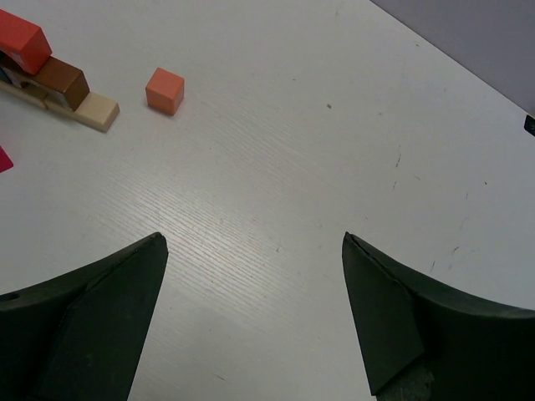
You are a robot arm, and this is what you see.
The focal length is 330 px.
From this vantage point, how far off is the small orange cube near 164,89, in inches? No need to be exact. From the lens, the small orange cube near 164,89 is about 13 inches away.
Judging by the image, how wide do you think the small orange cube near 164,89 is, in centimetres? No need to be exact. The span of the small orange cube near 164,89 from edge to edge is 4 centimetres.
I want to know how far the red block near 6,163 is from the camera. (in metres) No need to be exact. The red block near 6,163 lies at roughly 0.29 metres from the camera.
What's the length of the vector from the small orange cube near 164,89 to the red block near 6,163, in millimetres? The real-world distance between the small orange cube near 164,89 and the red block near 6,163 is approximately 157 millimetres.
